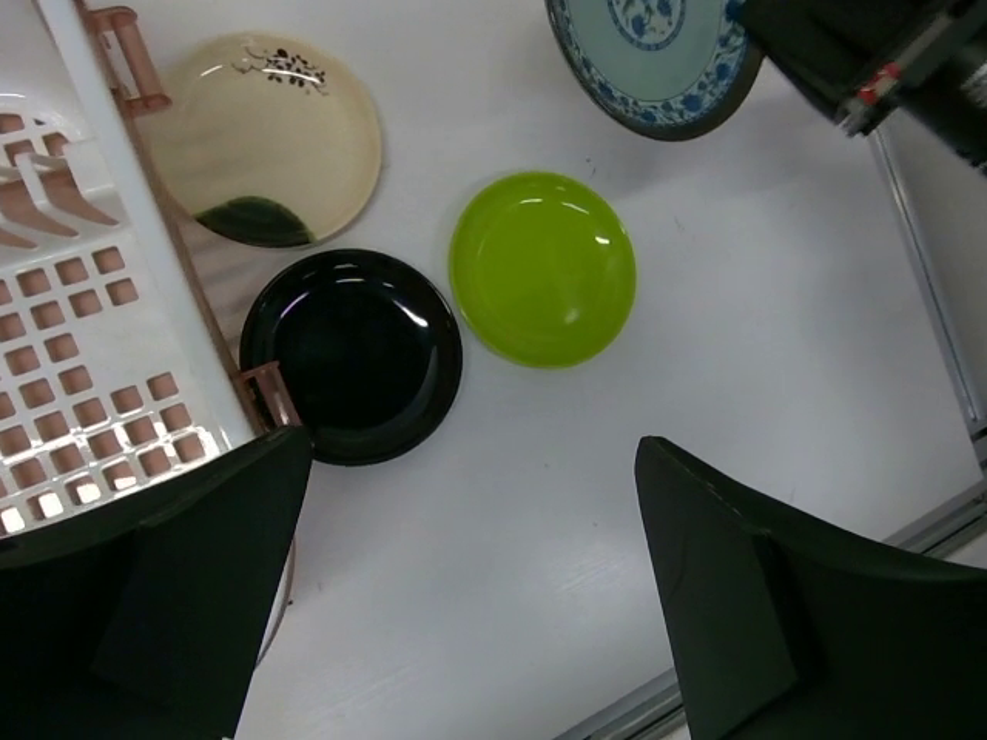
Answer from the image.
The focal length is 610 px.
To centre the pink dish rack at x=125, y=393, which direction would be counterproductive to pan, right or left? Answer: right
Which way should the cream plate at x=266, y=147 slide to reach the farther side edge of the photo, right or left? Answer: right
